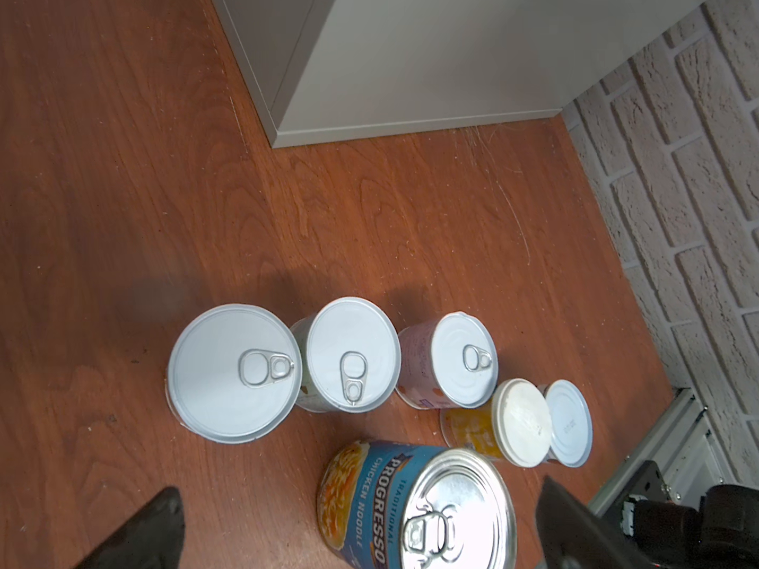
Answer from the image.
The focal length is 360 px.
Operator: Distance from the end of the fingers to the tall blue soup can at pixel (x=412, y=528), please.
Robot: ~116 mm
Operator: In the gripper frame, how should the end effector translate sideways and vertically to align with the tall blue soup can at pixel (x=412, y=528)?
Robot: right by 28 mm / down by 98 mm
